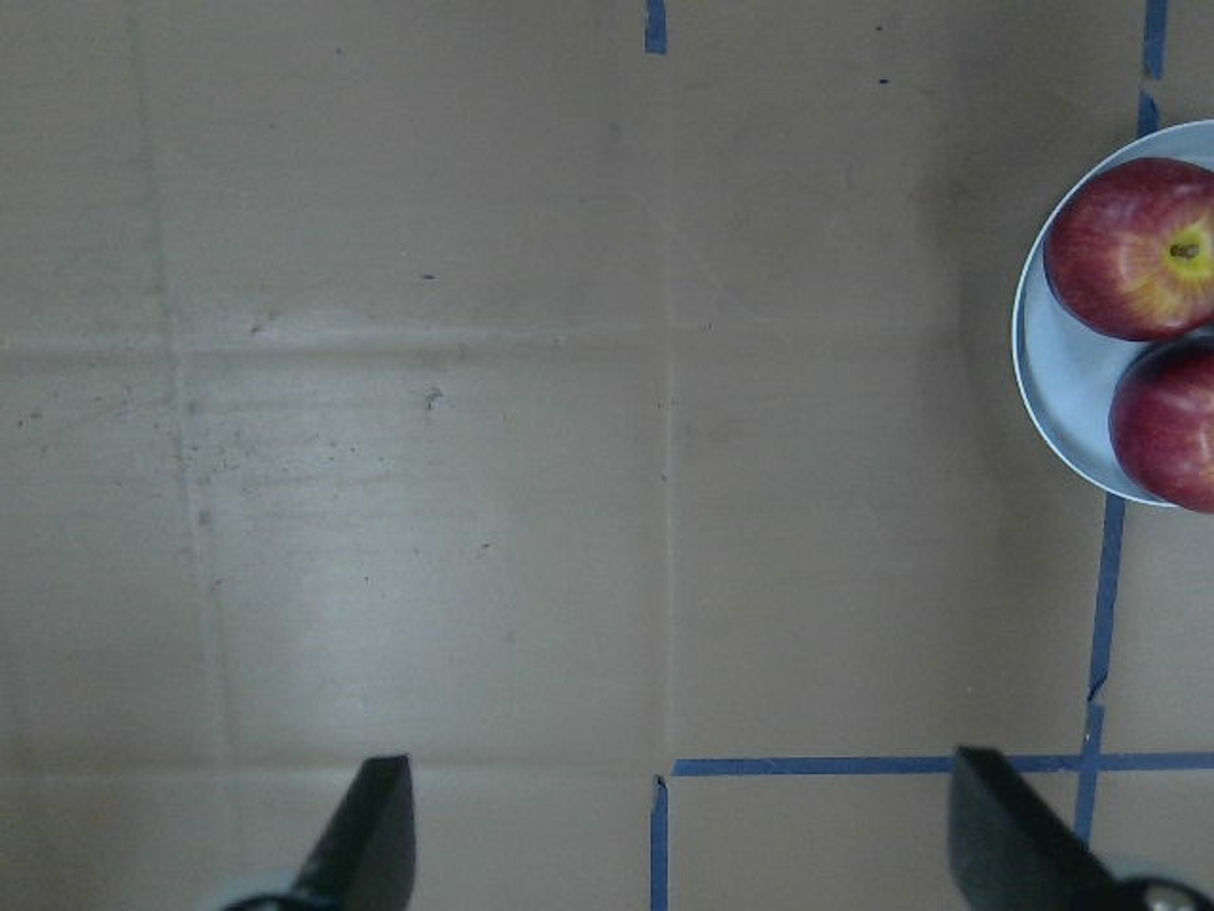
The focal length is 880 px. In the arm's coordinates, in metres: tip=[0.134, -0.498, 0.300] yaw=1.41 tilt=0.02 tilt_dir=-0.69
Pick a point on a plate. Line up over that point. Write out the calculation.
Plate: at (1068, 365)
Spot straight below the gripper: (645, 497)
Offset right in the image ≈ 0.212 m
Offset up in the image ≈ 0.064 m
Image right, in the arm's axes = (cos(yaw), sin(yaw)) = (cos(1.41), sin(1.41)) = (0.160, 0.987)
Image up, in the arm's axes = (-sin(yaw), cos(yaw)) = (-0.987, 0.160)
Move = offset right * image right + offset up * image up = 0.212 * (0.160, 0.987) + 0.064 * (-0.987, 0.160) = (-0.029, 0.219) m
Target = tip + move = (0.134, -0.498) + (-0.029, 0.219) = (0.105, -0.279) m
Distance to move = sqrt((-0.029)^2 + 0.219^2) = 0.221 m
Lined up to begin with (within 0.02 m)? 0.221 >= 0.02, so no
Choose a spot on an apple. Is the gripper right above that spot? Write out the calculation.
Apple: at (1131, 238)
Spot straight below the gripper: (645, 497)
Offset right in the image ≈ 0.204 m
Offset up in the image ≈ 0.118 m
Image right, in the arm's axes = (cos(yaw), sin(yaw)) = (cos(1.41), sin(1.41)) = (0.160, 0.987)
Image up, in the arm's axes = (-sin(yaw), cos(yaw)) = (-0.987, 0.160)
Move = offset right * image right + offset up * image up = 0.204 * (0.160, 0.987) + 0.118 * (-0.987, 0.160) = (-0.084, 0.220) m
Target = tip + move = (0.134, -0.498) + (-0.084, 0.220) = (0.050, -0.278) m
Distance to move = sqrt((-0.084)^2 + 0.220^2) = 0.235 m
Lined up (within 0.02 m)? 0.235 >= 0.02, so no
